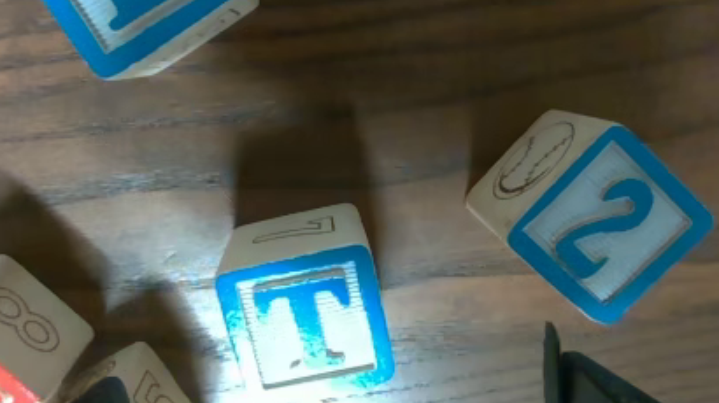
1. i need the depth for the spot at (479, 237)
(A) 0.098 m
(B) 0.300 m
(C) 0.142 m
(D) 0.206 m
C
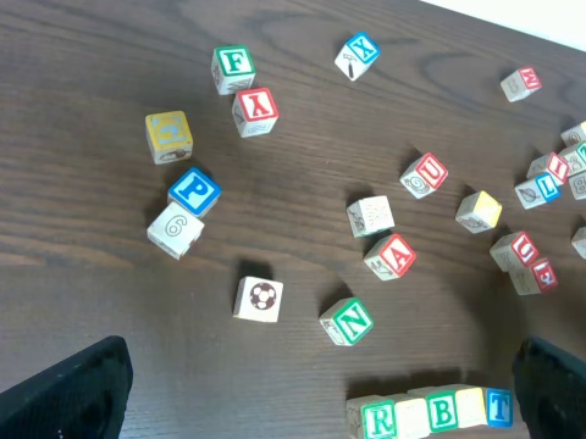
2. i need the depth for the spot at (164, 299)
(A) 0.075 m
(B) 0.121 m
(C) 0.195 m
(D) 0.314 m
D
